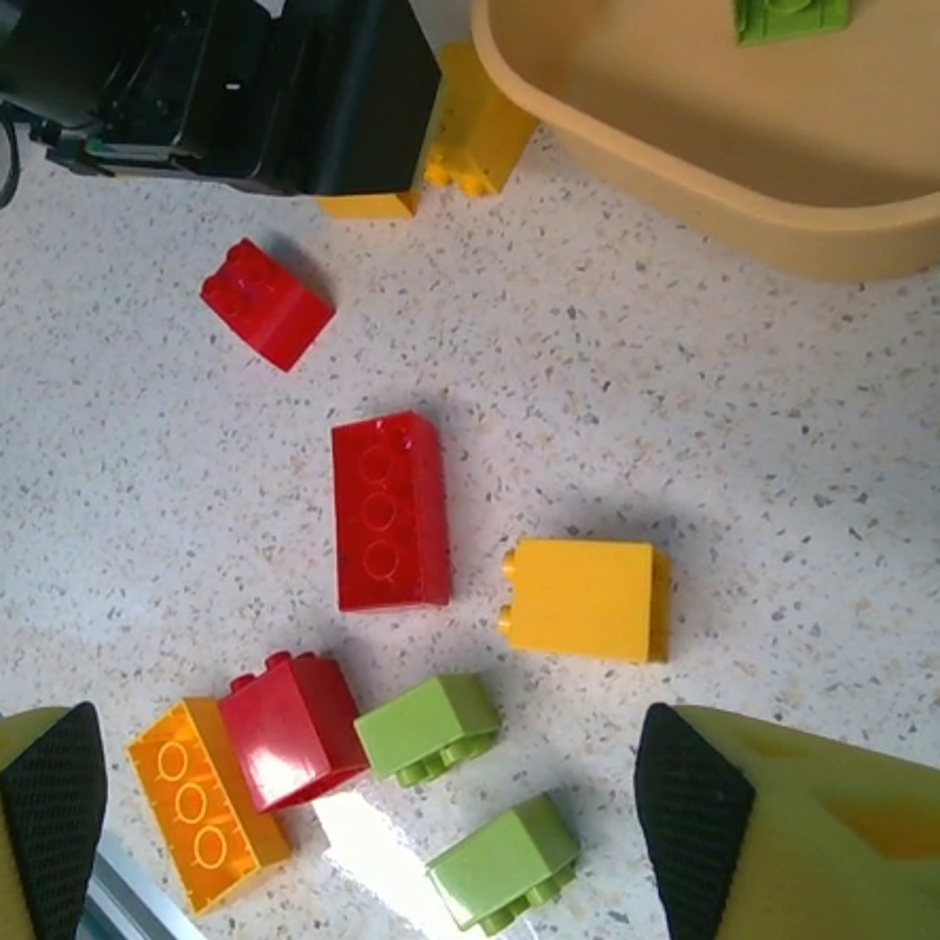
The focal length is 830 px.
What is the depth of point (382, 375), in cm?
31.2
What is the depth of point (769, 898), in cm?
6.5
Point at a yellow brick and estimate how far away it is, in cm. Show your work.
Position in the image: (591, 600)
Endpoints: (582, 654), (590, 543)
Size in the image = √((590 − 582)² + (654 − 543)²) = 111 px
Real size ≈ 3.0 cm
Depth = focal length × real size ÷ size in the image = 830 × 3.0 ÷ 111 = 22.4 cm
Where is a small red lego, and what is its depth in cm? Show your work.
Position in the image: (291, 716)
Endpoints: (233, 750), (354, 704)
Size in the image = √((354 − 233)² + (750 − 704)²) = 129 px
Real size ≈ 4.2 cm
Depth = focal length × real size ÷ size in the image = 830 × 4.2 ÷ 129 = 27.0 cm
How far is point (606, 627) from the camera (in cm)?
22.2
